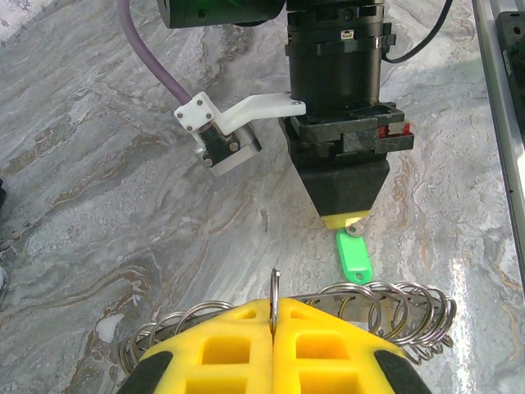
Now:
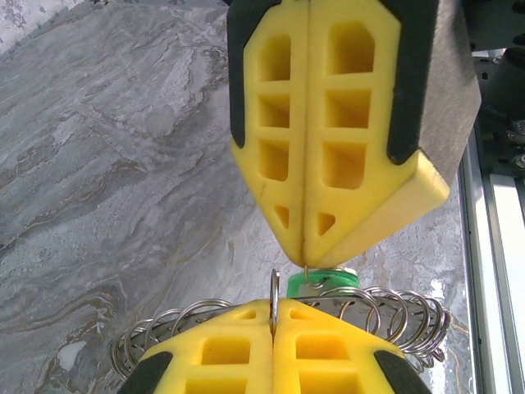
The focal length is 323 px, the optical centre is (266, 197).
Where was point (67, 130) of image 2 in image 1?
[83, 108]
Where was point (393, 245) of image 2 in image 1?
[433, 206]
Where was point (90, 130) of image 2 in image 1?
[107, 108]
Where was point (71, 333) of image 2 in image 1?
[108, 306]
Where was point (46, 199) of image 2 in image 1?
[68, 177]
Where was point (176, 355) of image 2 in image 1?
on the gripper
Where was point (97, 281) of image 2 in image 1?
[128, 254]
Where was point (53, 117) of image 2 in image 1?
[67, 97]
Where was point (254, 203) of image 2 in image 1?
[284, 170]
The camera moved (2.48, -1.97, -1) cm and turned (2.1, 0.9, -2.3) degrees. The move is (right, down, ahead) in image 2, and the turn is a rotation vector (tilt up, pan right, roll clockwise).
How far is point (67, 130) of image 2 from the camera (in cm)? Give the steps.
Match in image 1: (83, 108)
Lens distortion: small
With the camera's turn undone = (83, 108) rotated by (-2.1, -0.9, 2.3) degrees = (82, 113)
Parallax in y = 113 − 130 = -17 px
Pixels from centre = 113 − 197 = -84 px
Depth = (focal length × move down − pixels from centre × move ahead) / parallax = (323 × (-1.97) − (-84) × (-1)) / (-17) = (-636.31 − 84) / (-17) = -720.31 / (-17) = 42.4 cm
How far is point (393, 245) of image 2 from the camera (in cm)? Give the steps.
Match in image 1: (433, 206)
Lens distortion: small
With the camera's turn undone = (433, 206) rotated by (-2.1, -0.9, 2.3) degrees = (426, 224)
Parallax in x = 426 − 393 = 33 px
Pixels from centre = 426 − 266 = 160 px
Depth = (focal length × move right − pixels from centre × move ahead) / parallax = (323 × 2.48 − 160 × (-1)) / 33 = (801.04 − (-160)) / 33 = 961.04 / 33 = 29.1 cm
